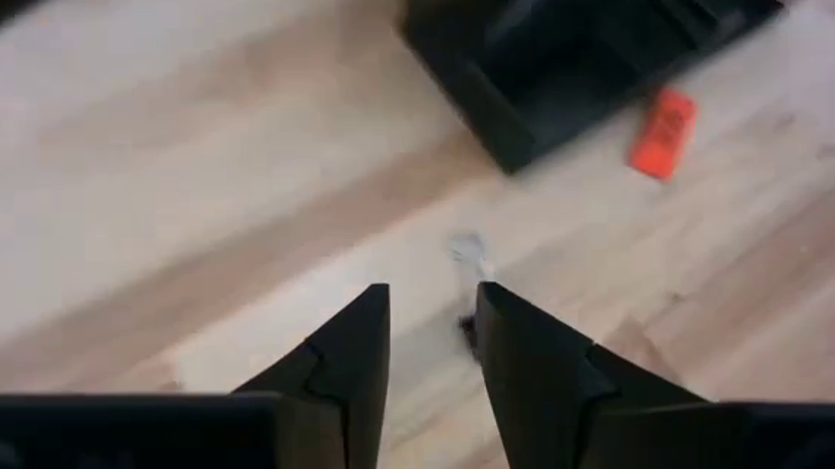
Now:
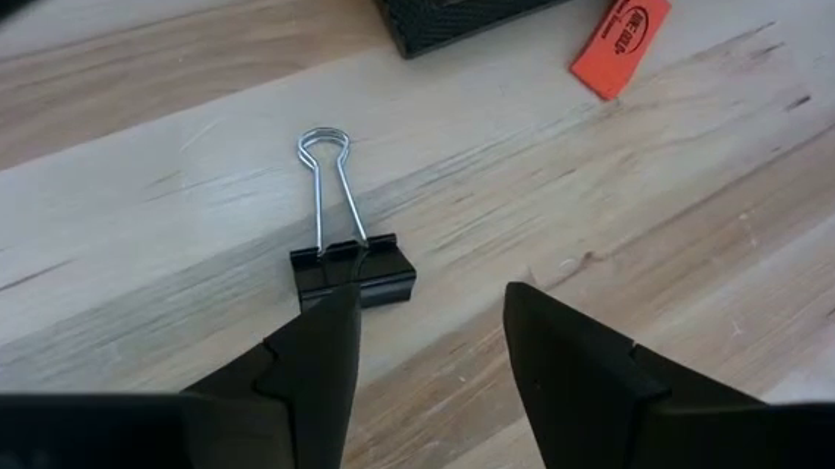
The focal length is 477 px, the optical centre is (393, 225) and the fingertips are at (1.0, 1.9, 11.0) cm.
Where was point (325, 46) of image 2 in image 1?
[454, 178]
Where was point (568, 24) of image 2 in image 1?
[619, 130]
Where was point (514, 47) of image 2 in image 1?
[583, 155]
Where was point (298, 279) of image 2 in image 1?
[468, 337]
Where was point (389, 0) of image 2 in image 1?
[496, 145]
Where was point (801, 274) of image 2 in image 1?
out of view
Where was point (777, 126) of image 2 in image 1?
[817, 173]
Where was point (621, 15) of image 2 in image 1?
[659, 119]
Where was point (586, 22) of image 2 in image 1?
[633, 126]
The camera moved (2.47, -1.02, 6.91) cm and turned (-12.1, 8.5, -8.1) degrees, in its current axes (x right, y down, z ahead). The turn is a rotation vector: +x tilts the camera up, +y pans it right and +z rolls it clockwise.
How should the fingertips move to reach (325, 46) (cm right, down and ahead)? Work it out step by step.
Match in image 1: (454, 178)
Lens distortion: small
With the camera's turn undone = (454, 178) rotated by (12.1, -8.5, 8.1) degrees = (397, 78)
Shift in x = 397 - 325 = 72 px
Pixels from centre = 397 - 393 = 4 px
Depth = (focal length × move right - pixels from centre × move ahead) / shift = (477 × 2.47 - 4 × 6.91) / 72 = (1178.19 - 27.64) / 72 = 1150.55 / 72 = 16.0 cm
Right of the camera = (x - centre x) × depth / focal length = (325 - 393) × 16.0 / 477 = -2.3 cm
Down from the camera = (y - centre y) × depth / focal length = (46 - 225) × 16.0 / 477 = -6.0 cm
Offset = (right, down, depth) - fingertips = (-2.3, -6.0, 16.0) - (1.0, 1.9, 11.0) = (-3.3, -7.9, 5.0) cm
Between the fingers? no
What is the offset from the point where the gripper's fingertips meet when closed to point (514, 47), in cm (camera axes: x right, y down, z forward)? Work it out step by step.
Match in image 1: (583, 155)
Lens distortion: small
With the camera's turn undone = (583, 155) rotated by (12.1, -8.5, 8.1) degrees = (527, 77)
Shift in y = 77 - 47 = 30 px
Pixels from centre = 77 - 225 = -148 px
Depth = (focal length × move down - pixels from centre × move ahead) / shift = (477 × (-1.02) - (-148) × 6.91) / 30 = (-486.54 - (-1022.68)) / 30 = 536.14 / 30 = 17.9 cm
Right of the camera = (x - centre x) × depth / focal length = (514 - 393) × 17.9 / 477 = 4.5 cm
Down from the camera = (y - centre y) × depth / focal length = (47 - 225) × 17.9 / 477 = -6.7 cm
Offset = (right, down, depth) - fingertips = (4.5, -6.7, 17.9) - (1.0, 1.9, 11.0) = (3.5, -8.6, 6.9) cm
Between the fingers? no
